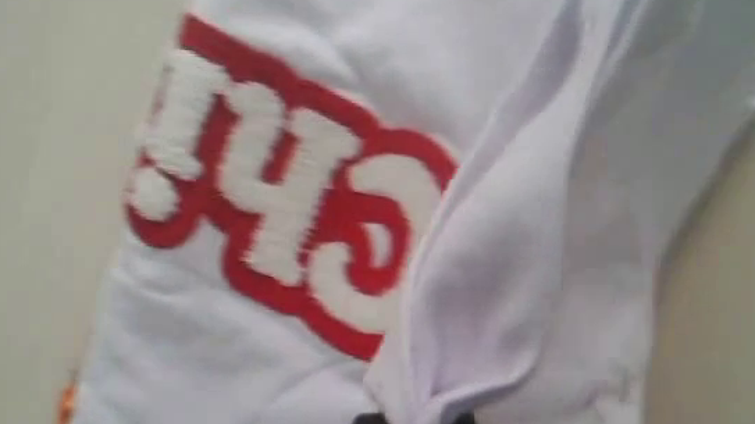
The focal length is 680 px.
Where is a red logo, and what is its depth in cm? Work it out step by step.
Pixel: (230, 103)
Opposite edges: (229, 282), (329, 90)
Span in pixels = sqrt((329 - 229)^2 + (282 - 90)^2) = 216 px
Physical span ≈ 8.2 cm
Distance from the camera = focal length * physical span / span in pixels = 680 * 8.2 / 216 = 25.8 cm
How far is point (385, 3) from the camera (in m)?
0.24
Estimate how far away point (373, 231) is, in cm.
24.1
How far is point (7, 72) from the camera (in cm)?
33.2
